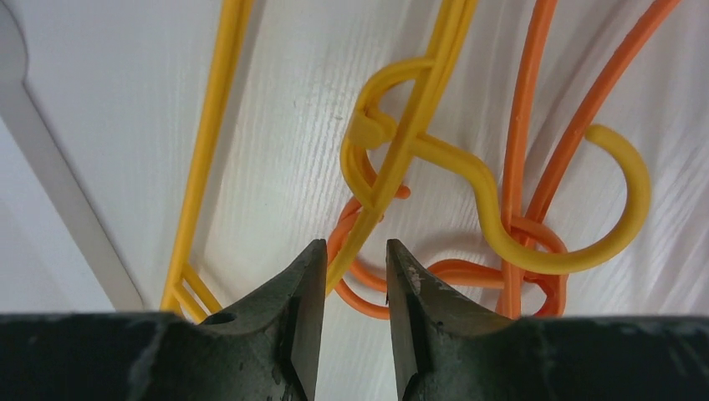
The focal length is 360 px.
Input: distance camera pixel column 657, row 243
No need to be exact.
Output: 17 centimetres
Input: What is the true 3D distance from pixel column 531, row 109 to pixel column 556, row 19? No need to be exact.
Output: 4 centimetres
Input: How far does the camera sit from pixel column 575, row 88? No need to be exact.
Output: 15 centimetres
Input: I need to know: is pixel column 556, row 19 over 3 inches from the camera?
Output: yes
